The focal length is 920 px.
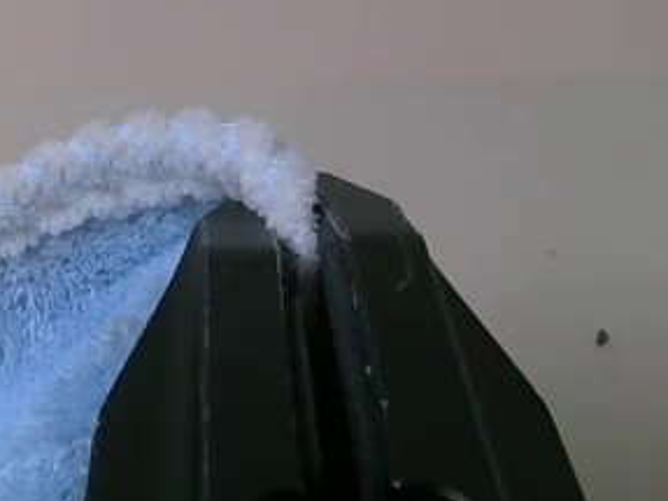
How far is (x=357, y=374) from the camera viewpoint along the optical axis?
0.069 meters

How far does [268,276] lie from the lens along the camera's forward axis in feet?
0.247

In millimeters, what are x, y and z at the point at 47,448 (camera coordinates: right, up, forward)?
(-30, -21, 96)

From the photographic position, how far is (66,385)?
0.099 metres

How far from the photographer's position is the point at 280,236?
8.4cm

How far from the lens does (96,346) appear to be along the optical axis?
0.099 metres

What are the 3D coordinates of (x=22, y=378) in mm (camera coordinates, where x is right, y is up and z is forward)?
(-35, -14, 100)

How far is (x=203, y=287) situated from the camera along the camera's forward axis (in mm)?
73

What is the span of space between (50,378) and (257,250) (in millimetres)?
36

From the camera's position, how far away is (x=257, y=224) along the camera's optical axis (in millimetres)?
84

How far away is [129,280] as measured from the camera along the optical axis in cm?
10.0

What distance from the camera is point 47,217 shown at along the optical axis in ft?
0.330

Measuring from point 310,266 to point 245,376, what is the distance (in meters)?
0.018

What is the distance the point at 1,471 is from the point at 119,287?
23 mm

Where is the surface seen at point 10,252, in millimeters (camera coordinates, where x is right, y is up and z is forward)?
(-36, 0, 100)
